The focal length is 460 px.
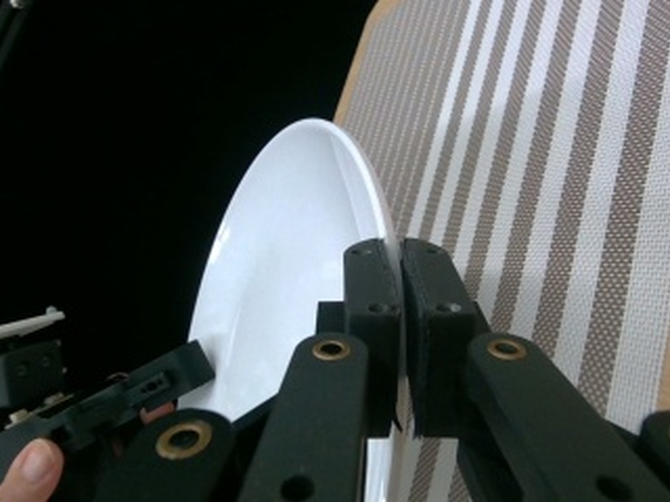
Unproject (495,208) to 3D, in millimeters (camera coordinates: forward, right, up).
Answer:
(220, 79, 21)

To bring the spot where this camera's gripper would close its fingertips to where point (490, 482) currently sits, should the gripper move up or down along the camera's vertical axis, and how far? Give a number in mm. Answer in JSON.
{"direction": "down", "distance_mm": 28}

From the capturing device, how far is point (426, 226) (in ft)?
0.864

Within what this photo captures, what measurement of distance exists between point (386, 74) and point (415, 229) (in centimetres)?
17.7

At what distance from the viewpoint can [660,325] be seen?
0.139m

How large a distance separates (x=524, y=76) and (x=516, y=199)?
74 millimetres

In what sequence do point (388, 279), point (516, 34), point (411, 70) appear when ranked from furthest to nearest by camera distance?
1. point (411, 70)
2. point (516, 34)
3. point (388, 279)

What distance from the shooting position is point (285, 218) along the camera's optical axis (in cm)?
19.8

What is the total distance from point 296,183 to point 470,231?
9.6 centimetres

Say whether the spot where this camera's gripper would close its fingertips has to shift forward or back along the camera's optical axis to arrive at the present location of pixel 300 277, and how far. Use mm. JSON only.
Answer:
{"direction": "forward", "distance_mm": 73}

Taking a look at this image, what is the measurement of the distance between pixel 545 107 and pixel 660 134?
0.206 feet

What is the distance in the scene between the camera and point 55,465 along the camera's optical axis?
0.716ft

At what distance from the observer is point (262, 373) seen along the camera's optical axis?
197 mm

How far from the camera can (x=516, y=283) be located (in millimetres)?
194

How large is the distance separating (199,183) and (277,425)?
3.232 ft

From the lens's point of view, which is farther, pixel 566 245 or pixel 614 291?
pixel 566 245

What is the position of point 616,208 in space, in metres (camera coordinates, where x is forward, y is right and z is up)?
(0.165, 0.105, 0.016)

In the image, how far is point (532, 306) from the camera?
0.600ft

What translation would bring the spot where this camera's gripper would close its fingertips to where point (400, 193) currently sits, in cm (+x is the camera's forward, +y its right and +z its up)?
(18.8, 3.0, 4.4)

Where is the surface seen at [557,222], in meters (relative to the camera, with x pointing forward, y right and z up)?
(0.186, 0.093, 0.012)

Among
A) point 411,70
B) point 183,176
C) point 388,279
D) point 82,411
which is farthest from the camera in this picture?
point 183,176

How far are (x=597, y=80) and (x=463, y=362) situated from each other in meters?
0.179

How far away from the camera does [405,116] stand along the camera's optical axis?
13.01 inches

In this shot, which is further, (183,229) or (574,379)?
(183,229)

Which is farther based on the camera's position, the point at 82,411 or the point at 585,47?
the point at 82,411

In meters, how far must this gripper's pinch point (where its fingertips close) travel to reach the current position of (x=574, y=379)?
0.093

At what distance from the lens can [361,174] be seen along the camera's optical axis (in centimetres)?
12.1
